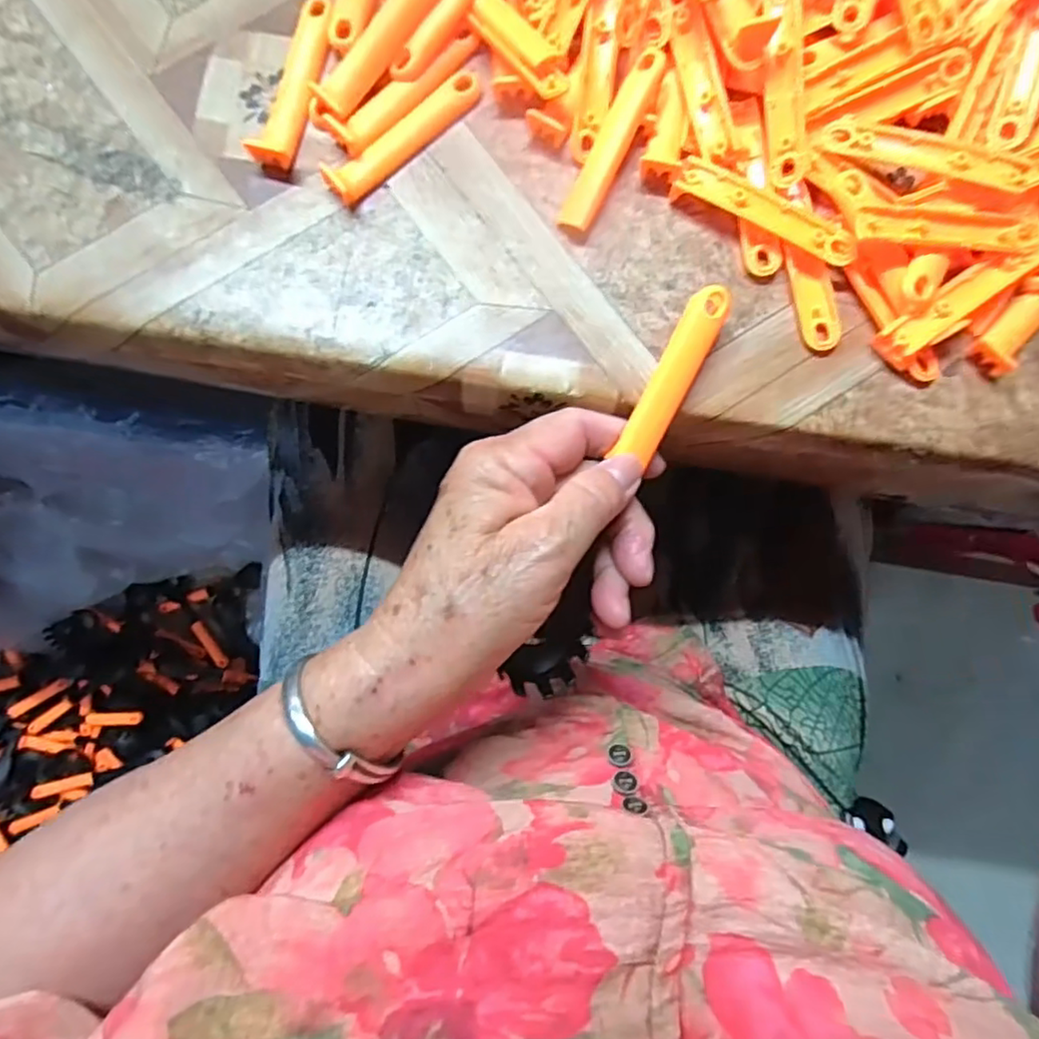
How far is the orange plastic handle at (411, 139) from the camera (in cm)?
25.8
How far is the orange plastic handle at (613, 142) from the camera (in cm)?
25.8
